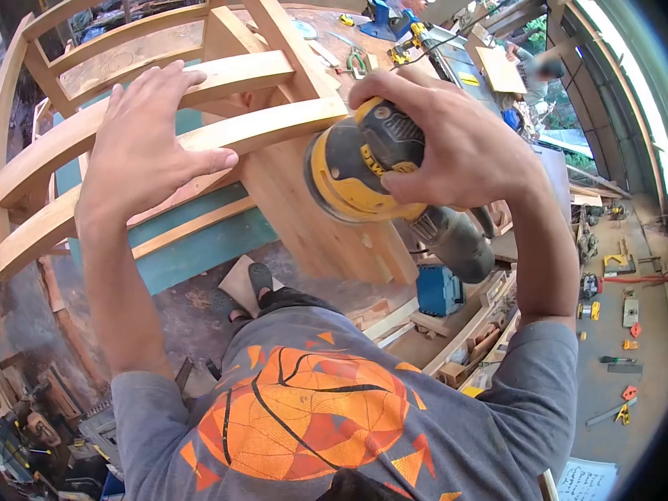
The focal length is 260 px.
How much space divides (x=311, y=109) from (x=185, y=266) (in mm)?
512

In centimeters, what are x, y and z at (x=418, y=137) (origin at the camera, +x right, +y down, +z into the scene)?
(6.2, -8.0, 16.6)

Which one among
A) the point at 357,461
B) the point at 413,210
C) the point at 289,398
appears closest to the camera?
the point at 357,461

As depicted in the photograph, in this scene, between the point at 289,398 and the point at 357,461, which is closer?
the point at 357,461

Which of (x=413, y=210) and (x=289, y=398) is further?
(x=413, y=210)

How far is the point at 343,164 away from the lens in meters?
0.224

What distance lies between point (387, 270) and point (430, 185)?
210 mm

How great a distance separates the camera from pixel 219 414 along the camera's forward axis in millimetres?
201

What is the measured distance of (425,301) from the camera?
6.529ft

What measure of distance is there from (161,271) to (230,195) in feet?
0.875

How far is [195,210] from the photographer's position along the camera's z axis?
58.7 cm

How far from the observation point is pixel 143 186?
5.09 inches

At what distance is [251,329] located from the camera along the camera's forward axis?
50.6cm

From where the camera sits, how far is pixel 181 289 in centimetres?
128.0

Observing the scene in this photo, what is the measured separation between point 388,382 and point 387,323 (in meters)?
1.807

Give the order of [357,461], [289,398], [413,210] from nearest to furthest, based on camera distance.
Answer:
[357,461]
[289,398]
[413,210]

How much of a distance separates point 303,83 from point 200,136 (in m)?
0.135

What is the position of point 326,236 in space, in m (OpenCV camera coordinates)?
(-0.012, -0.024, 0.428)

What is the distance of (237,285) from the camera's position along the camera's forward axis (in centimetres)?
124.5

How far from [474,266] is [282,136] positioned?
0.866 feet

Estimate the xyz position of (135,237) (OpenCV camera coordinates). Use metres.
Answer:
(-0.488, -0.031, 0.495)

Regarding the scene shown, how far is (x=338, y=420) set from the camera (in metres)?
0.179
